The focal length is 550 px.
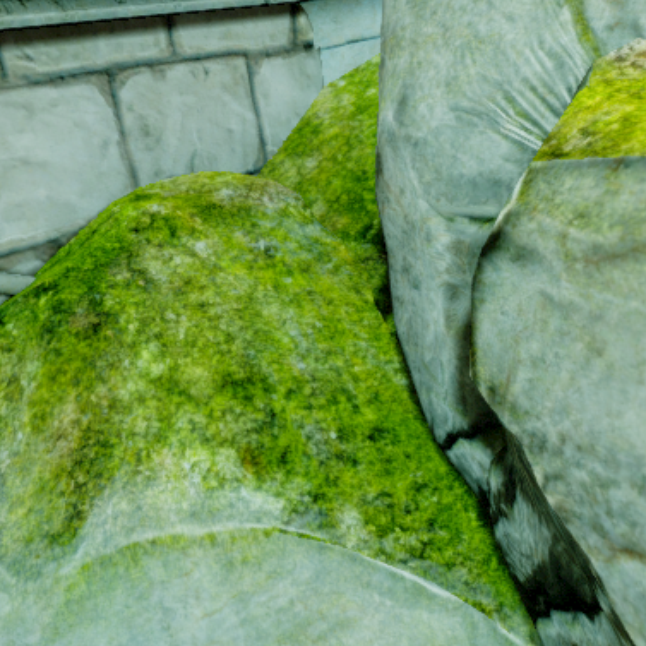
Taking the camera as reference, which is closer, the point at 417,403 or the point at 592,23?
the point at 592,23

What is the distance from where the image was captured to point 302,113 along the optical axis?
3.07 metres

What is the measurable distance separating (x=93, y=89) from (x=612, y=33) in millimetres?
1920

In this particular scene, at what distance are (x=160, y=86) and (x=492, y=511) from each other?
7.06 feet

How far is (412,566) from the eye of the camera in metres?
1.68

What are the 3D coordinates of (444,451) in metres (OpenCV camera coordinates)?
(0.37, 0.39, 1.91)

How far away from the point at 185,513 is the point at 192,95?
192 centimetres

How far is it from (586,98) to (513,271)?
1.21ft

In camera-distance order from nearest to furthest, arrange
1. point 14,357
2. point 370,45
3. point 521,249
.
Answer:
point 521,249
point 14,357
point 370,45

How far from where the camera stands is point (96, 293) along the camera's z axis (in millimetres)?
1881

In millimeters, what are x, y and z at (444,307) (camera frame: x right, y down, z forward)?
(337, -58, 1665)

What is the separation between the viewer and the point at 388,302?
2.29 meters

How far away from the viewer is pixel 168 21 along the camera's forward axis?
92.6 inches

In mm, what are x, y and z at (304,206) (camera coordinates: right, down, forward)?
(-94, -538, 2454)

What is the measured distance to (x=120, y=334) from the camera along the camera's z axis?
181 cm

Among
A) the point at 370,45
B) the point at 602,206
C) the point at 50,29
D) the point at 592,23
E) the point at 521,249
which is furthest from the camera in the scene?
the point at 370,45

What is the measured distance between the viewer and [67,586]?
1512mm

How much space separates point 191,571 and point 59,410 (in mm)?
610

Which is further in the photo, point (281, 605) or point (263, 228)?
point (263, 228)

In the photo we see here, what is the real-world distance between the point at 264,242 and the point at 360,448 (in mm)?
912

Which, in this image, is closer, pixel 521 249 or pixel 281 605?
pixel 521 249

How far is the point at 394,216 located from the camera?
5.83 feet

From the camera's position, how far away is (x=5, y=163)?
199cm
